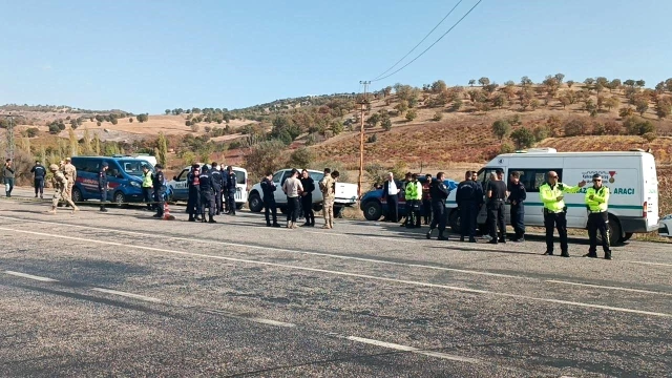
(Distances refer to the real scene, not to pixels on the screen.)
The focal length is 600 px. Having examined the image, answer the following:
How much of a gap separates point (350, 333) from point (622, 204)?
10894 millimetres

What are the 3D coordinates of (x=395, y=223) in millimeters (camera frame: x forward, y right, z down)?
(20188, 1990, 1145)

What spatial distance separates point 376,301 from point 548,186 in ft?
21.7

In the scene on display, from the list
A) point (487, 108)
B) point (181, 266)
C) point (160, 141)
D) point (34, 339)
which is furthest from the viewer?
point (487, 108)

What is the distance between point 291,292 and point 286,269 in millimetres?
1851

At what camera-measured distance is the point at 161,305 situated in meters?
7.33

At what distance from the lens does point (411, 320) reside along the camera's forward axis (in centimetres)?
669

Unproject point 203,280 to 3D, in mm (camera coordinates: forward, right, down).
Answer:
(8898, -1964, 1358)

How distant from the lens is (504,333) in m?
6.22

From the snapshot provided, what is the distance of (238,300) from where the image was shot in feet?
24.9

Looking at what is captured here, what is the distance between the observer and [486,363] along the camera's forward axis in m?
5.25

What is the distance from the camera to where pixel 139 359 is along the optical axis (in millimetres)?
5316

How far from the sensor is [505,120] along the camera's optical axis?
68688 millimetres

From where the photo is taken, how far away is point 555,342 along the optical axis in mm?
5898

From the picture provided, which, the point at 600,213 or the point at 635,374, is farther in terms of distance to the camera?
the point at 600,213

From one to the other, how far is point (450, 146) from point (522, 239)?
49.1m

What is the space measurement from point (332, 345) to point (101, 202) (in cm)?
1849

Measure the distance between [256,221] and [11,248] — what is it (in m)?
8.57

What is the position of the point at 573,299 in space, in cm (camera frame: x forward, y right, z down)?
(793, 313, 146)

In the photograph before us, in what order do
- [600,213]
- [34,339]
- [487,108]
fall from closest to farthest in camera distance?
[34,339], [600,213], [487,108]

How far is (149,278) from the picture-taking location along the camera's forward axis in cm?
899

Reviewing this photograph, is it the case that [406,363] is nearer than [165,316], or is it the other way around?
[406,363]

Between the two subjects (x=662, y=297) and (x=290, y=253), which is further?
(x=290, y=253)
